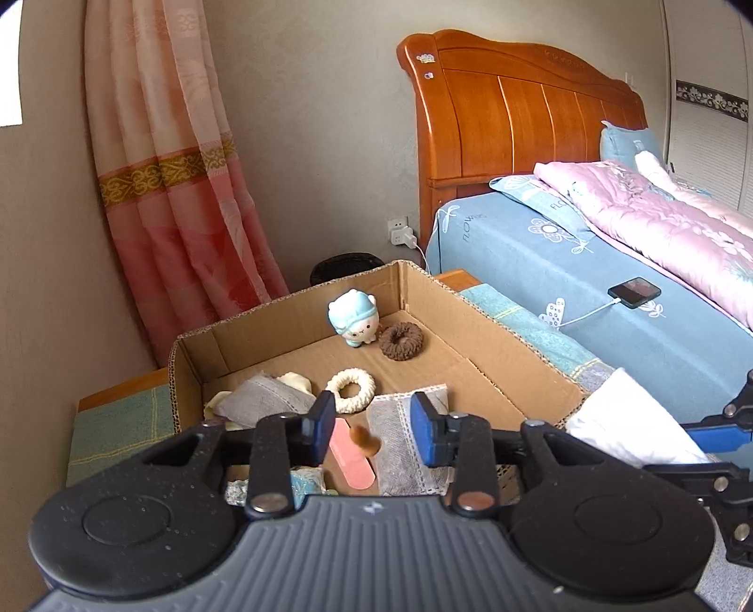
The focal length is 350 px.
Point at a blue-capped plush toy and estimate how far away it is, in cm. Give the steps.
Position in the image: (354, 317)
Edges: (342, 295), (372, 340)
Size in the image = √((372 − 342)² + (340 − 295)²) = 54 px
Actual size ≈ 5.4 cm
Depth = focal length × actual size / size in the image = 350 × 5.4 / 54 = 35.0 cm
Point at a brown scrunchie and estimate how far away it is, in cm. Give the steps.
Position in the image: (401, 341)
Edges: (382, 351), (421, 331)
Size in the image = √((421 − 382)² + (351 − 331)²) = 44 px
Actual size ≈ 4.4 cm
Depth = focal length × actual size / size in the image = 350 × 4.4 / 44 = 35.0 cm
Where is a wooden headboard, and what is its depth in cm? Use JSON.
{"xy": [498, 109], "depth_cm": 105.7}
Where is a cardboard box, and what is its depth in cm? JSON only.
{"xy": [498, 379], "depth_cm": 28.4}
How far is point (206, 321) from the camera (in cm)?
71.7
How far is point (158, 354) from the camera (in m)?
0.692
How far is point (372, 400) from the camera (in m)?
0.286
